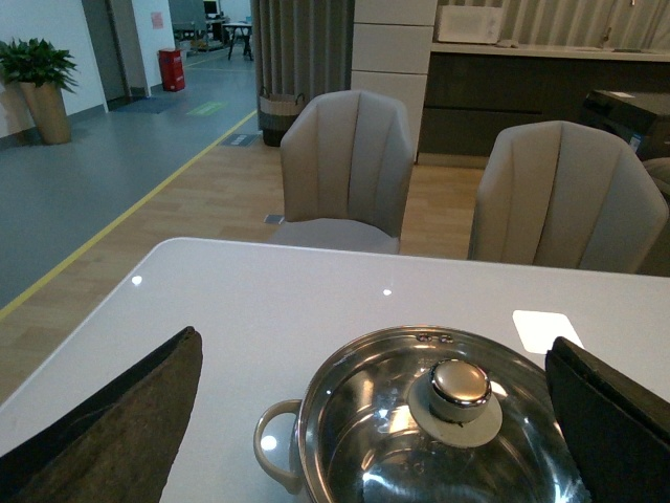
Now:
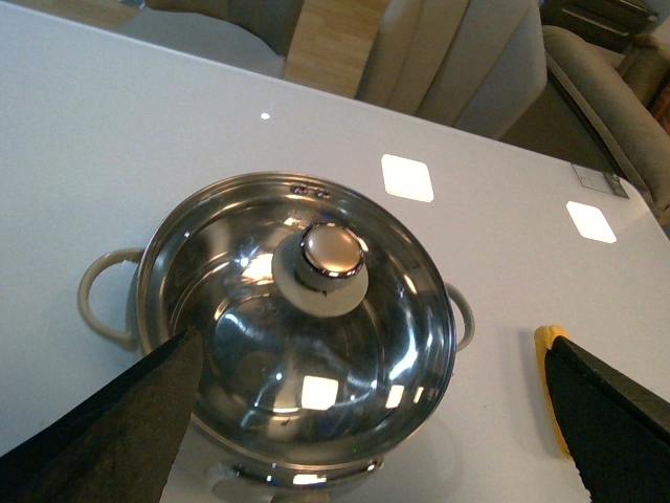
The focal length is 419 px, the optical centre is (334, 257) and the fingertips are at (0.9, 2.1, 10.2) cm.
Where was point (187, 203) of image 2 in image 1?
[332, 359]
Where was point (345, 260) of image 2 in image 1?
[474, 389]
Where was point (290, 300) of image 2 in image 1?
[429, 432]
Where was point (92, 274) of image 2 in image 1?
[264, 421]
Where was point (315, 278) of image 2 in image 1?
[449, 408]
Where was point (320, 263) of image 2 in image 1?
[451, 394]
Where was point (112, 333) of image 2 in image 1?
[280, 472]
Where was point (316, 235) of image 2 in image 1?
[443, 370]
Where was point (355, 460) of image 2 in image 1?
out of view
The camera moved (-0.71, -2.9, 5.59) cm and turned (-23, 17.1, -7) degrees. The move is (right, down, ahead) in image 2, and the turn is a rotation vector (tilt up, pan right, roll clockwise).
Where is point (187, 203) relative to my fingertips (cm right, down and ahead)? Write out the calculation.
Same point in image 1: (332, 359)
Lens distortion: small
Without the rotation = (332, 359) rotated by (23, -17.1, 7) degrees = (200, 179)
Shift in y = 179 - 203 = -24 px
Pixels from centre = 179 - 257 = -78 px
Depth = (focal length × move down - pixels from centre × move ahead) / shift = (419 × (-2.9) - (-78) × 5.59) / (-24) = (-1215.1 - (-436.02)) / (-24) = -779.08 / (-24) = 32.5 cm
Right of the camera = (x - centre x) × depth / focal length = (187 - 334) × 32.5 / 419 = -11.4 cm
Down from the camera = (y - centre y) × depth / focal length = (203 - 257) × 32.5 / 419 = -4.2 cm
Offset = (right, down, depth) - fingertips = (-11.4, -4.2, 32.5) - (0.9, 2.1, 10.2) = (-12.3, -6.3, 22.3) cm
Would closing now pinch that exact spot? no
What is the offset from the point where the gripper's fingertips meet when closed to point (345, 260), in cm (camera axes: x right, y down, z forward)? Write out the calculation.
Same point in image 1: (474, 389)
Lens distortion: small
Without the rotation = (474, 389) rotated by (23, -17.1, 7) degrees = (334, 221)
Shift in y = 221 - 260 = -39 px
Pixels from centre = 221 - 257 = -36 px
Depth = (focal length × move down - pixels from centre × move ahead) / shift = (419 × (-2.9) - (-36) × 5.59) / (-39) = (-1215.1 - (-201.24)) / (-39) = -1013.86 / (-39) = 26.0 cm
Right of the camera = (x - centre x) × depth / focal length = (345 - 334) × 26.0 / 419 = 0.7 cm
Down from the camera = (y - centre y) × depth / focal length = (260 - 257) × 26.0 / 419 = 0.2 cm
Offset = (right, down, depth) - fingertips = (0.7, 0.2, 26.0) - (0.9, 2.1, 10.2) = (-0.2, -1.9, 15.8) cm
Would closing now pinch that exact spot? no
